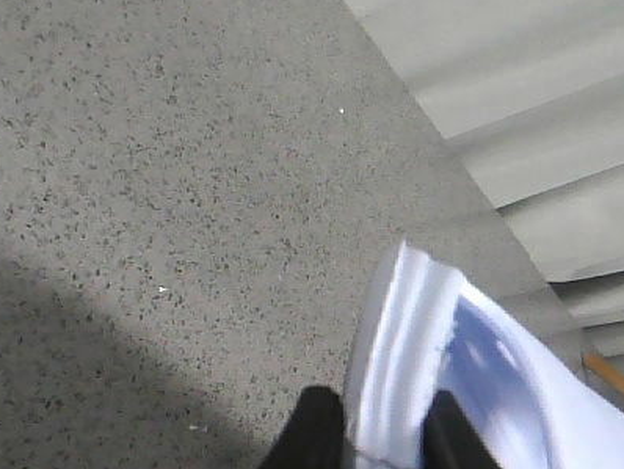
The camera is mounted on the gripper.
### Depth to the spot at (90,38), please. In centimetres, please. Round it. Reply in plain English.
The spot at (90,38) appears at a camera distance of 35 cm.

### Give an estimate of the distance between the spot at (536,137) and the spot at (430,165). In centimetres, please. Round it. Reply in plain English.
Between the spot at (536,137) and the spot at (430,165), the distance is 13 cm.

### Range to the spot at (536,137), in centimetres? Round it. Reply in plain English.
The spot at (536,137) has a depth from the camera of 73 cm.

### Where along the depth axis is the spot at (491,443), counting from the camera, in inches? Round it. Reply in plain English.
In this image, the depth of the spot at (491,443) is roughly 6 in.

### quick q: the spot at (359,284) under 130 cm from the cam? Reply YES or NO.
YES

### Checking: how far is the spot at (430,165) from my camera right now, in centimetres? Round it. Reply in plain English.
The z-distance from the camera to the spot at (430,165) is 68 cm.

